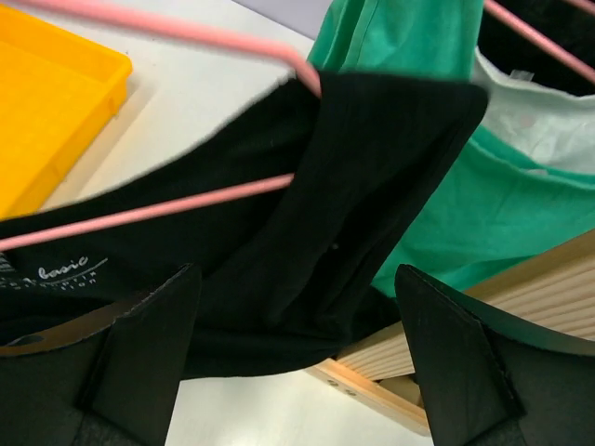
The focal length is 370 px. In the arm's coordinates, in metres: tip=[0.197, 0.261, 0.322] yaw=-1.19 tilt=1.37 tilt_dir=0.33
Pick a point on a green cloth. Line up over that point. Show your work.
Green cloth: pixel (503, 208)
Going straight down, the gripper lands at: (245, 369)
Gap right in the image ~ 0.174 m
Gap up in the image ~ 0.088 m
Image right, in the arm's axes = (cos(yaw), sin(yaw)) = (cos(-1.19), sin(-1.19)) = (0.372, -0.928)
Image up, in the arm's axes = (-sin(yaw), cos(yaw)) = (0.928, 0.372)
Move = gap right * image right + gap up * image up = 0.174 * (0.372, -0.928) + 0.088 * (0.928, 0.372) = (0.146, -0.129) m
New position = tip + move = (0.197, 0.261) + (0.146, -0.129) = (0.343, 0.132) m
Length of the move = sqrt(0.146**2 + (-0.129)**2) = 0.195 m
Lined up to begin with (within 0.02 m)? 0.195 >= 0.02, so no
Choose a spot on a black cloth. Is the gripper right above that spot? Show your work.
Black cloth: pixel (556, 19)
Going straight down, the gripper lands at: (245, 369)
Gap right in the image ~ 0.186 m
Gap up in the image ~ 0.197 m
Image right, in the arm's axes = (cos(yaw), sin(yaw)) = (cos(-1.19), sin(-1.19)) = (0.372, -0.928)
Image up, in the arm's axes = (-sin(yaw), cos(yaw)) = (0.928, 0.372)
Move = gap right * image right + gap up * image up = 0.186 * (0.372, -0.928) + 0.197 * (0.928, 0.372) = (0.252, -0.099) m
New position = tip + move = (0.197, 0.261) + (0.252, -0.099) = (0.449, 0.162) m
Length of the move = sqrt(0.252**2 + (-0.099)**2) = 0.271 m
Lined up (within 0.02 m)? 0.271 >= 0.02, so no
